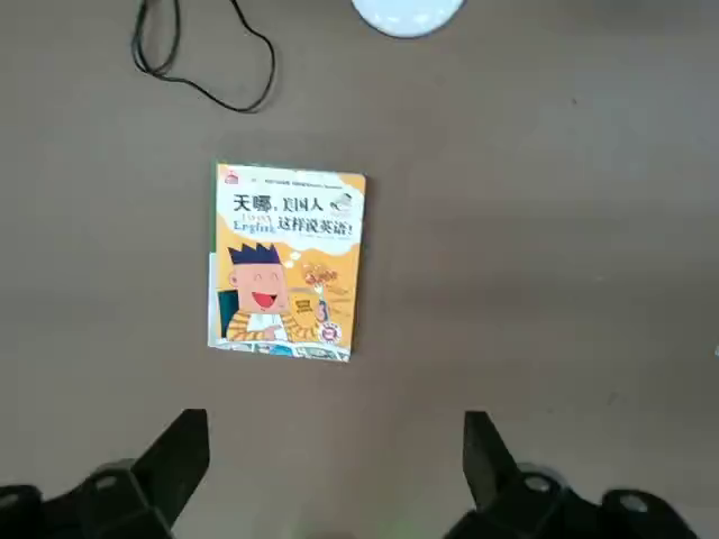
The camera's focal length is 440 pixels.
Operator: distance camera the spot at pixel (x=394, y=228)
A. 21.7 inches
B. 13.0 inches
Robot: A
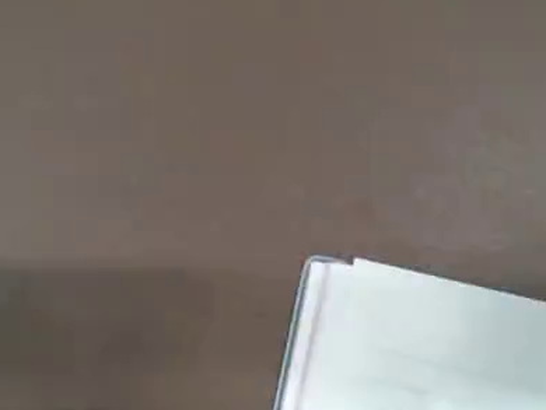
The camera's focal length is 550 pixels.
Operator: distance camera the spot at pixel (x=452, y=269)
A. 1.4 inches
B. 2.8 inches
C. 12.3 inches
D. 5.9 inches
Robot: D
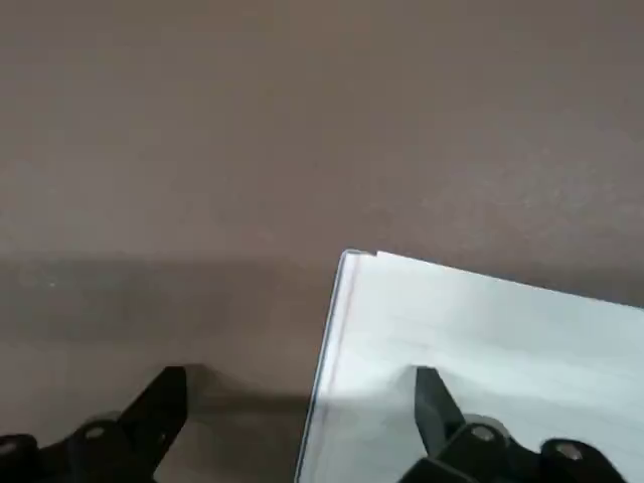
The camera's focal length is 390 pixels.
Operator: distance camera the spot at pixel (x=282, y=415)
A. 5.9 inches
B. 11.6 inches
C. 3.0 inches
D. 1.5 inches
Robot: A
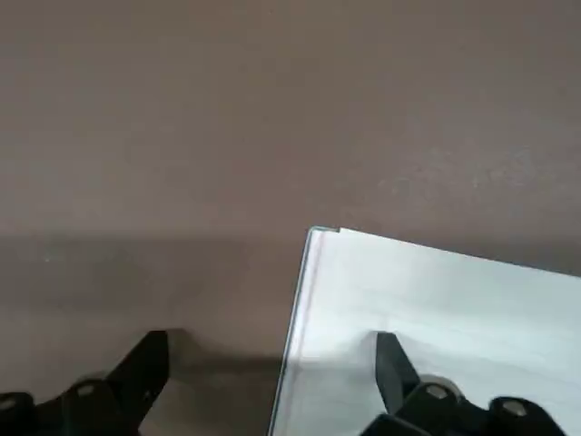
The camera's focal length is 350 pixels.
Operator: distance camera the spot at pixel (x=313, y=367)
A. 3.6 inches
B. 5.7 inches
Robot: B
